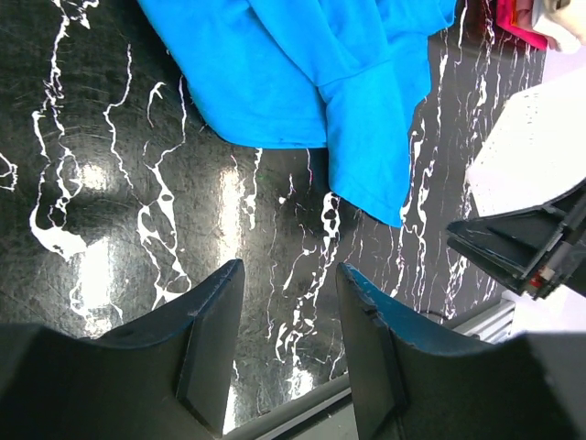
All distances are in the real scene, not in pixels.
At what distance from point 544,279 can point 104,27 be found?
358 mm

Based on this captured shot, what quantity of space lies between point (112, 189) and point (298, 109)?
0.150 meters

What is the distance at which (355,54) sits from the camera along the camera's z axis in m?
0.292

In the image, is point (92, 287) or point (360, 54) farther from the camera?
point (360, 54)

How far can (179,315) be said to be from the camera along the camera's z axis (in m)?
0.087

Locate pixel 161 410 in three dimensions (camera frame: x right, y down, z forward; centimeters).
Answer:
(-2.5, 3.5, 6.6)

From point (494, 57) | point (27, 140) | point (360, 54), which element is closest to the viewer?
point (27, 140)

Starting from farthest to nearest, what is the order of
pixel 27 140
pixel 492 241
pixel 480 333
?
pixel 480 333
pixel 492 241
pixel 27 140

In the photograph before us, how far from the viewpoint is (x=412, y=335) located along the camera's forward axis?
0.248 ft

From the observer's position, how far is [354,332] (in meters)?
0.112

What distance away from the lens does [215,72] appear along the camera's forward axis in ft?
0.743

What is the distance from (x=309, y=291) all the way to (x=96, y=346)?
301 millimetres

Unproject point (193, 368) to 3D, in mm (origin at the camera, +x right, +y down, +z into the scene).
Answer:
(-22, 32, 79)

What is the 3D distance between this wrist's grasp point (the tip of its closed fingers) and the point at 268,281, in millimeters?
156

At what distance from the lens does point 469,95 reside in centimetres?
48.7

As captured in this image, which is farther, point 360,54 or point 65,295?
point 360,54

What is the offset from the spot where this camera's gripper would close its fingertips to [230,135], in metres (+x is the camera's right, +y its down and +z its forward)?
(-0.042, -0.079, 0.094)

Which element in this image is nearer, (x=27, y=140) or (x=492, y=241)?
(x=27, y=140)

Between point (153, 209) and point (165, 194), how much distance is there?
0.012 meters

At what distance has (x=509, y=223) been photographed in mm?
320

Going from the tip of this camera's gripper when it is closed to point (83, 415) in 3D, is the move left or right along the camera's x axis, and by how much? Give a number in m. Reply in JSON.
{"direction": "left", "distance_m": 0.025}

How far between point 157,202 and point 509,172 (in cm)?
53.3

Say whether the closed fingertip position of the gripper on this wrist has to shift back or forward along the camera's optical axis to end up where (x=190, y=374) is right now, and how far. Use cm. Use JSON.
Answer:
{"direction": "back", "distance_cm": 7.2}

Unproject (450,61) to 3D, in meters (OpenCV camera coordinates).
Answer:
(0.195, -0.201, 0.440)

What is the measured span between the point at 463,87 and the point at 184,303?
0.498m

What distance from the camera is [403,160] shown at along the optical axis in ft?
1.193

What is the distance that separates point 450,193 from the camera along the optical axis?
0.496 metres
